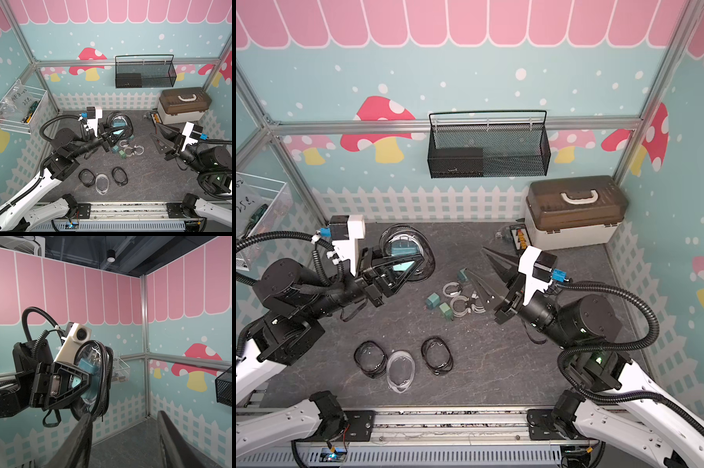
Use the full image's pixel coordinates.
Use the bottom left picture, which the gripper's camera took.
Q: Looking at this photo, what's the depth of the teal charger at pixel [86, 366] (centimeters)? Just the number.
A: 19.0
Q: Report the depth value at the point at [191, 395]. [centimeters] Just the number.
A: 72.0
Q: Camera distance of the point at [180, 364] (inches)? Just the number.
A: 30.0
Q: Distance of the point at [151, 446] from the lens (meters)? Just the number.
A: 0.710
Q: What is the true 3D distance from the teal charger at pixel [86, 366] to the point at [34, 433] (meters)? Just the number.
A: 0.697
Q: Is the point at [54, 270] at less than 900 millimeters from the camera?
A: yes
